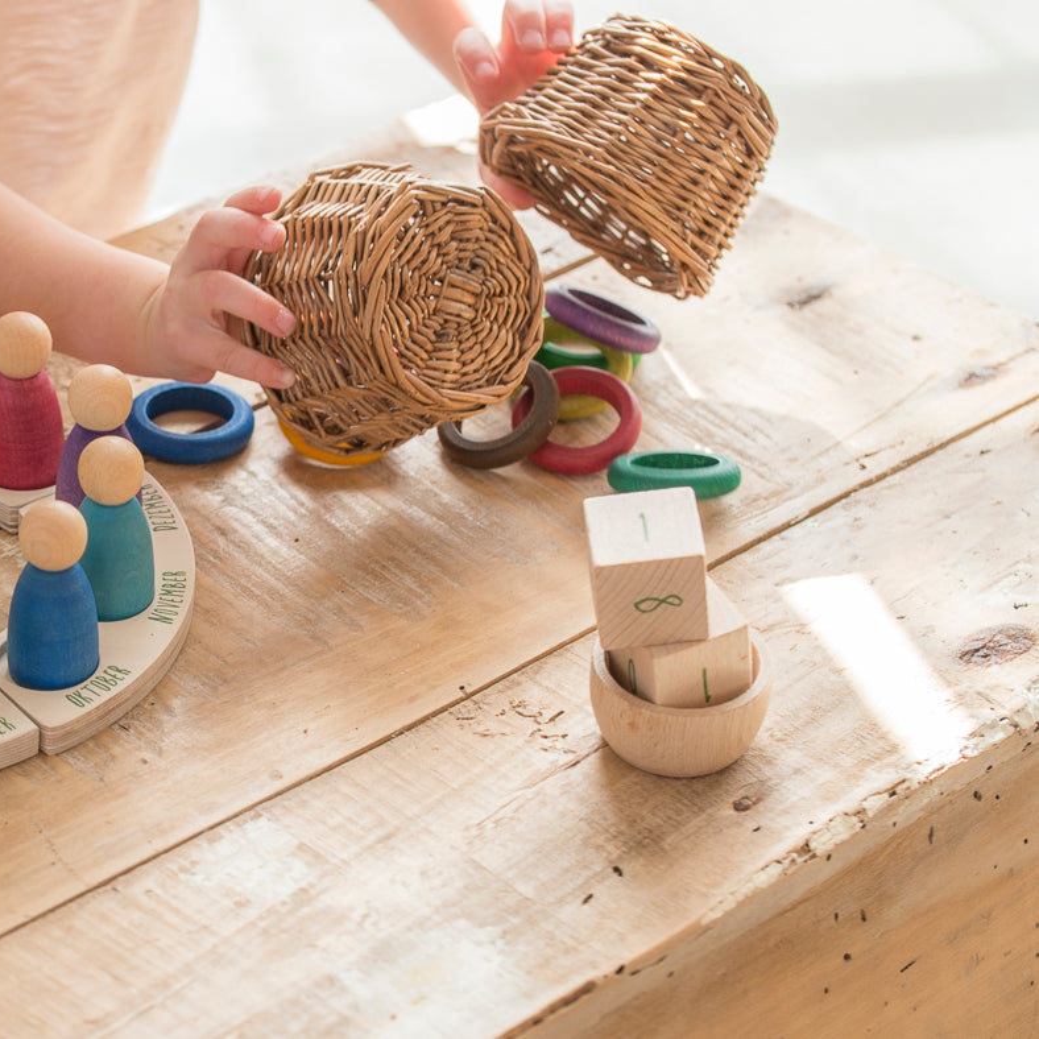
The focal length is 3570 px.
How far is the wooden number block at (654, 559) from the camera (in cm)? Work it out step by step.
Opposite edges: (639, 491), (656, 644)
Real size ≈ 4.4 cm
Size in pixels = √((656 - 639)² + (644 - 491)²) = 154 px
Distance = focal length × real size / size in pixels = 3570 × 4.4 / 154 = 102.0 cm
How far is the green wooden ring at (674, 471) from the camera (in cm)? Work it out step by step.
Opposite edges: (607, 468), (740, 480)
Real size ≈ 4.4 cm
Size in pixels = √((740 - 607)² + (480 - 468)²) = 134 px
Distance = focal length × real size / size in pixels = 3570 × 4.4 / 134 = 117.2 cm
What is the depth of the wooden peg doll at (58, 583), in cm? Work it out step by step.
Opposite edges: (52, 499), (52, 690)
Real size ≈ 5.7 cm
Size in pixels = 690 - 499 = 191 px
Distance = focal length × real size / size in pixels = 3570 × 5.7 / 191 = 106.5 cm
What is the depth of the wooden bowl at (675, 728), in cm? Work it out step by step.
Opposite edges: (590, 699), (769, 699)
Real size ≈ 5.3 cm
Size in pixels = 769 - 590 = 179 px
Distance = focal length × real size / size in pixels = 3570 × 5.3 / 179 = 105.7 cm
